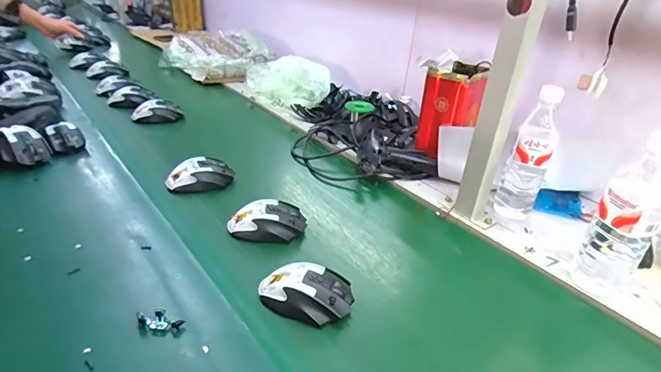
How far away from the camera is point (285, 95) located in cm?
110.0

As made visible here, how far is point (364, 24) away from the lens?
58.50 inches

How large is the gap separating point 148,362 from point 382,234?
0.37 m

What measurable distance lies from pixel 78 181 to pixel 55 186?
3.8 centimetres

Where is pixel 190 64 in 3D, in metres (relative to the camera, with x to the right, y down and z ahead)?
(-0.425, -0.370, 1.257)

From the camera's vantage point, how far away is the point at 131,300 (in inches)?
19.26

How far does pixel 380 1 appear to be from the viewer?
4.443ft

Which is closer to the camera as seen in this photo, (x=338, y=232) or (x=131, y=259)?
(x=131, y=259)

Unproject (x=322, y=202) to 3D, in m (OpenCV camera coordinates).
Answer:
(-0.014, 0.029, 0.739)

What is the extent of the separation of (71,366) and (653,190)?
866mm

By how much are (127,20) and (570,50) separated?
6.313 feet

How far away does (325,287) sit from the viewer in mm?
504

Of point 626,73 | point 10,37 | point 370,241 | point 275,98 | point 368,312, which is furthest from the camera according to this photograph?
point 10,37

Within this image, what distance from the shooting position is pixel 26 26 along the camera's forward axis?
1.39 m

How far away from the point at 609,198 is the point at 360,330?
1.164 ft

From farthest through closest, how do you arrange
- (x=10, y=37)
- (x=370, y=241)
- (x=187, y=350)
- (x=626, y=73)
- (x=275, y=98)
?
1. (x=10, y=37)
2. (x=275, y=98)
3. (x=626, y=73)
4. (x=370, y=241)
5. (x=187, y=350)

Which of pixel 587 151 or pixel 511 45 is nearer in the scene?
pixel 511 45

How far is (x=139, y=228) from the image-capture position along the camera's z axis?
61.5cm

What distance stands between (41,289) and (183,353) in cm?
21.7

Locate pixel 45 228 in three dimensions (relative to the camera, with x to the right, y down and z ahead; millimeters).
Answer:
(-416, 61, 604)

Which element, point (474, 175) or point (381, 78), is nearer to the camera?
point (474, 175)

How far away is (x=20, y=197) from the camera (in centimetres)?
67.3

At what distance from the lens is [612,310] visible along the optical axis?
0.54 meters
